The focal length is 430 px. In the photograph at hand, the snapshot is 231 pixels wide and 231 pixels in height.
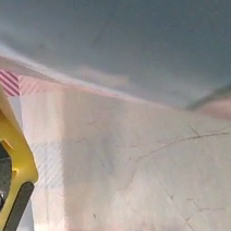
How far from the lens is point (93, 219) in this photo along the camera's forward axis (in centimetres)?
33.3

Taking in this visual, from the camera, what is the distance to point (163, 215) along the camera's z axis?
21.0cm

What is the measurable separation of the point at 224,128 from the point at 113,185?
129 mm

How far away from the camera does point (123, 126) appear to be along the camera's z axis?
0.25 meters

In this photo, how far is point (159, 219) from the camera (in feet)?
0.70

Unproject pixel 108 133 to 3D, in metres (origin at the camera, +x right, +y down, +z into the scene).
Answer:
(-0.005, 0.012, 0.277)

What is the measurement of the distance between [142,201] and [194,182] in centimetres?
5.9

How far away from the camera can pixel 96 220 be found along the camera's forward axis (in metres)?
0.32

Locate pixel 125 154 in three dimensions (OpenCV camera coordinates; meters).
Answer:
(0.005, 0.022, 0.250)

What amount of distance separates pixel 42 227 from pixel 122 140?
0.38 m

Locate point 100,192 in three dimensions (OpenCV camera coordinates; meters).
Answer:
(-0.011, 0.055, 0.306)

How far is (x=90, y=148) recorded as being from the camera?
0.32 metres

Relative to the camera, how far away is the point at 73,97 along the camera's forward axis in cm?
35.0

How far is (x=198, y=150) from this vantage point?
0.17m

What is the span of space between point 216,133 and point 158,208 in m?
0.07

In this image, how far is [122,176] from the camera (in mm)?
258
